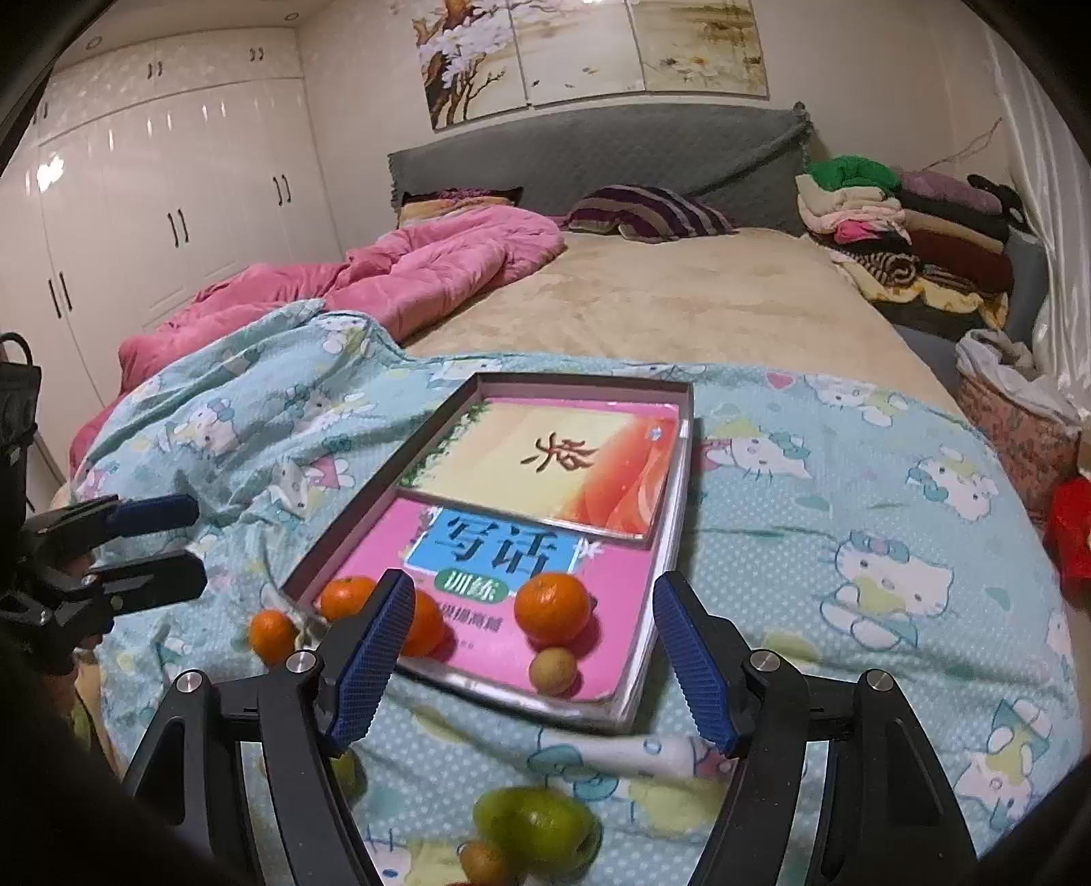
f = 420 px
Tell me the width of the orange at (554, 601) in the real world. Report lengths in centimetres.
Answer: 3.8
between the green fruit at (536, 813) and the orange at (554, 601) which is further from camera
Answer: orange
